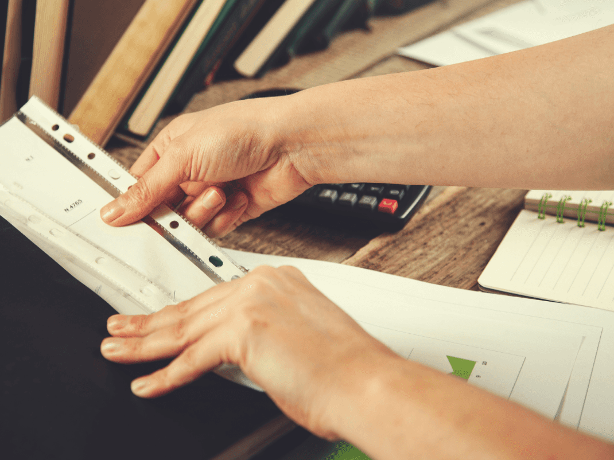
the calculator at column 358, row 195 camera depth (meters): 0.527
